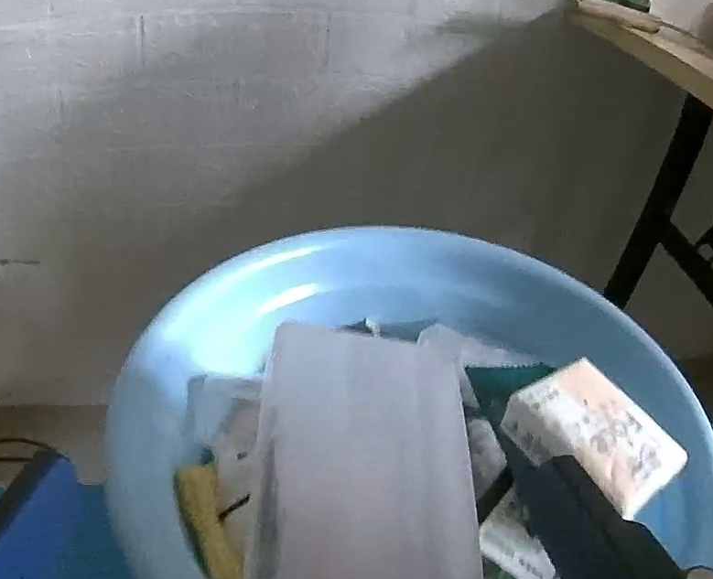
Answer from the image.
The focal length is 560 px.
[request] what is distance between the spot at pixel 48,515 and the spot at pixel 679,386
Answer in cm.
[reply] 26
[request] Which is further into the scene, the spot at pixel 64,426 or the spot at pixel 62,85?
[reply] spot at pixel 64,426
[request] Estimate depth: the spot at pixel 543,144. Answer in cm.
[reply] 69
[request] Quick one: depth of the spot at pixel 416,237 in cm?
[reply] 30
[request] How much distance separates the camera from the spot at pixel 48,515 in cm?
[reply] 9
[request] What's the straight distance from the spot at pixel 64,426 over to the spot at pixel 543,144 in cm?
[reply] 84
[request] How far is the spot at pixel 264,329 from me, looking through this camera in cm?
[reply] 27
